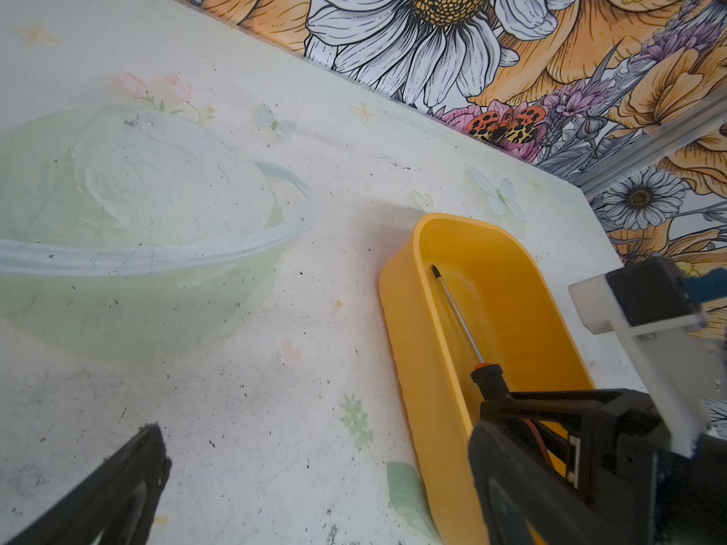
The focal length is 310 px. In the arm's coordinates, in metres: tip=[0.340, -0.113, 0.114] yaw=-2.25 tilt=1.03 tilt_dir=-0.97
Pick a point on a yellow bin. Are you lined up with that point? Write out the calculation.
Yellow bin: pixel (491, 273)
Where the gripper would land, going straight down: (242, 447)
Gap right in the picture ≈ 0.236 m
Gap up in the picture ≈ 0.149 m
Picture right, in the arm's axes = (cos(yaw), sin(yaw)) = (cos(-2.25), sin(-2.25)) = (-0.628, -0.778)
Picture up, in the arm's axes = (-sin(yaw), cos(yaw)) = (0.778, -0.628)
Move = gap right * picture right + gap up * picture up = 0.236 * (-0.628, -0.778) + 0.149 * (0.778, -0.628) = (-0.032, -0.277) m
Target = tip + move = (0.340, -0.113) + (-0.032, -0.277) = (0.308, -0.390) m
Length of the move = sqrt((-0.032)^2 + (-0.277)^2) = 0.279 m
Lined up (within 0.02 m)? 0.279 >= 0.02, so no
